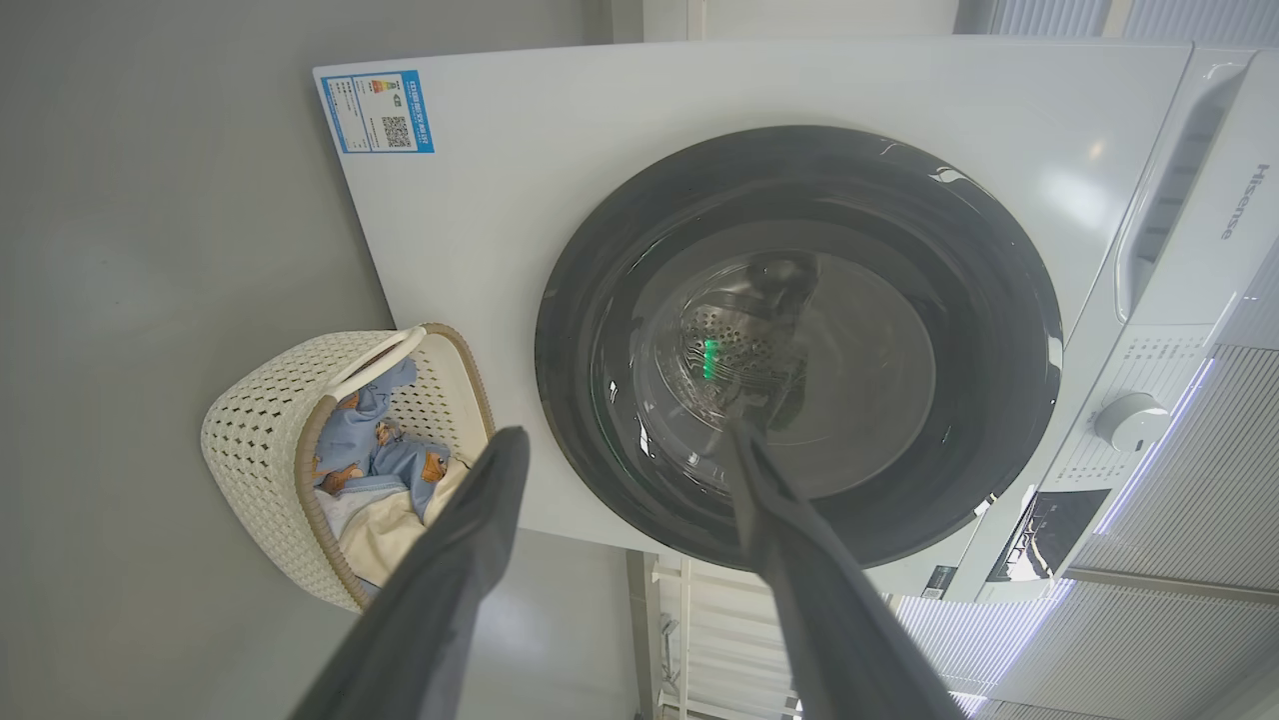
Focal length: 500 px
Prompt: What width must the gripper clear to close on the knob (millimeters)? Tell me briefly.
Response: In reality, the knob is 53 mm wide.

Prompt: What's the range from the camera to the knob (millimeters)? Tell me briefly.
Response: The camera depth at the knob is 414 mm.

